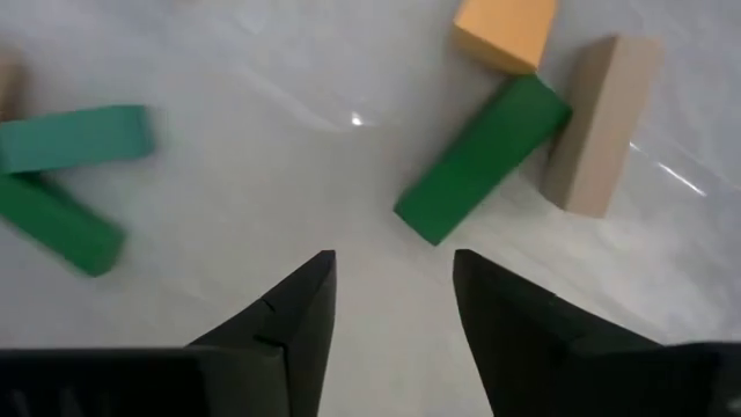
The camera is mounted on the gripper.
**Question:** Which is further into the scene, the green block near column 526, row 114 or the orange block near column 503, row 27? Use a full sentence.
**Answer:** Of the green block near column 526, row 114 and the orange block near column 503, row 27, the camera is farther from the green block.

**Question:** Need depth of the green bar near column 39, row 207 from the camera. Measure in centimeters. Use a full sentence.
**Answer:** From the lens, the green bar near column 39, row 207 is about 18.3 centimeters away.

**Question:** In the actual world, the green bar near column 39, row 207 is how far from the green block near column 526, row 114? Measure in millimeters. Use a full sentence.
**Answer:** A string stretched from the green bar near column 39, row 207 to the green block near column 526, row 114 would measure 227 millimeters.

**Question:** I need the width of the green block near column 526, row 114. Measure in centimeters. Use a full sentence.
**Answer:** The true width of the green block near column 526, row 114 is 2.4 centimeters.

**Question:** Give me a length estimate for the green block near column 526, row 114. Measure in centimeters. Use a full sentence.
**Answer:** The longest visible dimension of the green block near column 526, row 114 is 7.4 centimeters.

